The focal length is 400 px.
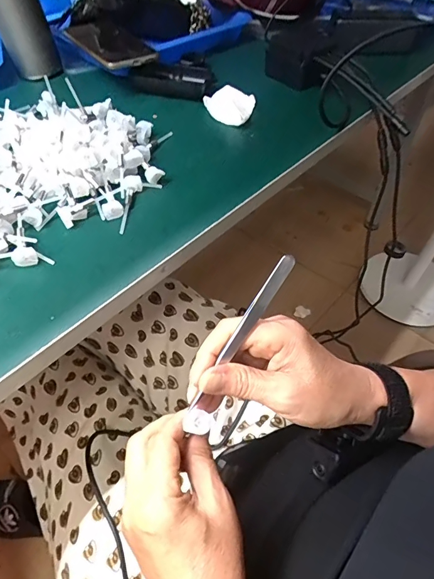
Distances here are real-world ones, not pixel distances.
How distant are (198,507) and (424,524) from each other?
0.131 m

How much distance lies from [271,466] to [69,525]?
21.0 cm

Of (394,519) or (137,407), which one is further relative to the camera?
(137,407)

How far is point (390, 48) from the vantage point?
1.933ft

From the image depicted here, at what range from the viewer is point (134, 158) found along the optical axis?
39.7 cm

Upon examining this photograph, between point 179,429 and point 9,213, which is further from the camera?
point 9,213

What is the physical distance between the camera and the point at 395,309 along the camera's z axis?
44.01 inches

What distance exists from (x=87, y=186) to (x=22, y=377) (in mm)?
194

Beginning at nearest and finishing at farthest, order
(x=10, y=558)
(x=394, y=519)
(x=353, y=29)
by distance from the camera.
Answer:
(x=394, y=519) < (x=353, y=29) < (x=10, y=558)

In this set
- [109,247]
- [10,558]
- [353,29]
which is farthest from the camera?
[10,558]

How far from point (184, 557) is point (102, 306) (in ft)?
0.580

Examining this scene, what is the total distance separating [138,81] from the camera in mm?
526

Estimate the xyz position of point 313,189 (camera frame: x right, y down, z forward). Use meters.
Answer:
(0.337, -0.348, 1.387)

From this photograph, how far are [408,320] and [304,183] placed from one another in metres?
0.602

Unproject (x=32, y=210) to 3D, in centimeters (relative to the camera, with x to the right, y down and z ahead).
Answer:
(-16.8, -7.2, 36.1)

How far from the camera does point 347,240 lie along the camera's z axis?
1.271 metres

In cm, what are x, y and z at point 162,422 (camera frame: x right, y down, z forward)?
(-4.0, 9.8, 29.1)

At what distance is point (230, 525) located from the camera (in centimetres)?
24.5

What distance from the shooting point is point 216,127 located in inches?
19.46

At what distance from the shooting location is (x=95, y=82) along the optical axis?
56.4 cm

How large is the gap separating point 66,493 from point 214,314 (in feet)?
0.844

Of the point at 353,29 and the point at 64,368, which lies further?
the point at 353,29

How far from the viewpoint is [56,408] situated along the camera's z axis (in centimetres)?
48.6
